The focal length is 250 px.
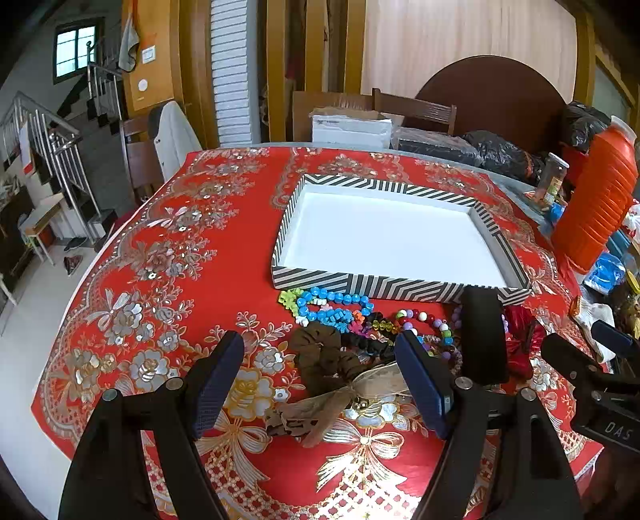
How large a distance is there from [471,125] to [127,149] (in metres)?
1.798

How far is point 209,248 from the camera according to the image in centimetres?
31.8

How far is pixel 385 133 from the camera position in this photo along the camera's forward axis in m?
0.674

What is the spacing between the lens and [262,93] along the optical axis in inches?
40.26

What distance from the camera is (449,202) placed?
0.397 meters

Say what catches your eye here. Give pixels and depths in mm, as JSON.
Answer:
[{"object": "tan bow", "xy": [340, 400], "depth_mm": 164}, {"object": "brown scrunchie", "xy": [324, 354], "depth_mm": 189}, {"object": "striped tray", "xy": [360, 282], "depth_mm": 244}]

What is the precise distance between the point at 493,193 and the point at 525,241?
8.08 inches

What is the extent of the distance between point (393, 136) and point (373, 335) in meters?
0.683

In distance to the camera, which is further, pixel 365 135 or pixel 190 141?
pixel 190 141

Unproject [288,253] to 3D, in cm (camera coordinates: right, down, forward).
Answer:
(-4.0, -1.9, 30.8)

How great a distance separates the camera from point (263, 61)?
0.895 meters

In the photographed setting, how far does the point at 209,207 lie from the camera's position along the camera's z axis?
1.298 ft

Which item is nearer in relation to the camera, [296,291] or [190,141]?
[296,291]

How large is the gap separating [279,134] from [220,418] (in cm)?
119.1

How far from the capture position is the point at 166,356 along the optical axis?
202 mm

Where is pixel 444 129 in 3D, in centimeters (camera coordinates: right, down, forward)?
(57.5, -64.6, 90.1)

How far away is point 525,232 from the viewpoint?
388 mm

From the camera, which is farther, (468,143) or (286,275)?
(468,143)
